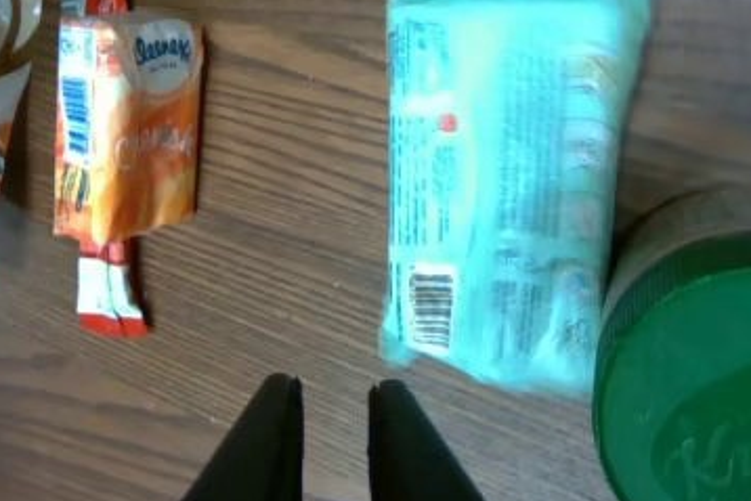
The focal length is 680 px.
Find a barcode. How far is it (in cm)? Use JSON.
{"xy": [435, 277], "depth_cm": 20.7}
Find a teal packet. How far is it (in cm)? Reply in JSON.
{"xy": [512, 40], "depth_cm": 18.6}
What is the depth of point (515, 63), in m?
0.19
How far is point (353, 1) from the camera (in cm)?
23.3
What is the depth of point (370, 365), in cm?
24.7
